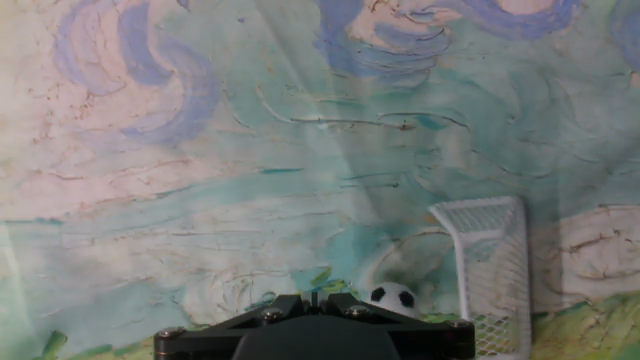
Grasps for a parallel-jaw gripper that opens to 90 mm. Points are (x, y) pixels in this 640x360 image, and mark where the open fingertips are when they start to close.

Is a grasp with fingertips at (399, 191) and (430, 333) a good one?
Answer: No

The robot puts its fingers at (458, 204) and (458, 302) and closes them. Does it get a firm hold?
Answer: Yes

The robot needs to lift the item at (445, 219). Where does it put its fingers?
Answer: [[477, 175], [485, 264]]

